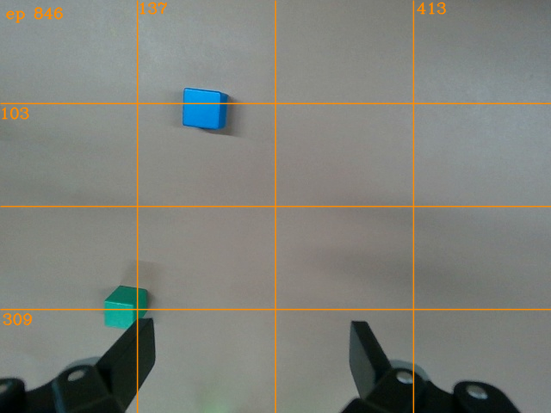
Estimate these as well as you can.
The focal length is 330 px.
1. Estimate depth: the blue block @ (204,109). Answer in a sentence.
The z-distance from the camera to the blue block @ (204,109) is 44.0 cm.
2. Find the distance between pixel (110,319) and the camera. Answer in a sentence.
Pixel (110,319) is at a depth of 54.2 cm.
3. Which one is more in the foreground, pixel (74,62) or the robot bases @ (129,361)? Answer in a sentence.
Of pixel (74,62) and the robot bases @ (129,361), the lower depth value goes to the robot bases @ (129,361).
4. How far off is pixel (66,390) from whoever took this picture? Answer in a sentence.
The range from the camera to pixel (66,390) is 9.9 cm.
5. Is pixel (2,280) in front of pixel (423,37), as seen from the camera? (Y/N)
N
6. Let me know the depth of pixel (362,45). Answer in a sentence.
From the lens, pixel (362,45) is about 45.5 cm away.
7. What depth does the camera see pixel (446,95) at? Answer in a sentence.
From where the picture was taken, pixel (446,95) is about 46.8 cm away.
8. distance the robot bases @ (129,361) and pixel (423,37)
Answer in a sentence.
In the real scene, the robot bases @ (129,361) and pixel (423,37) are separated by 50.4 cm, point to point.
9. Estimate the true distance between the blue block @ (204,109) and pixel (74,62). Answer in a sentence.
The direct distance between the blue block @ (204,109) and pixel (74,62) works out to 21.5 cm.
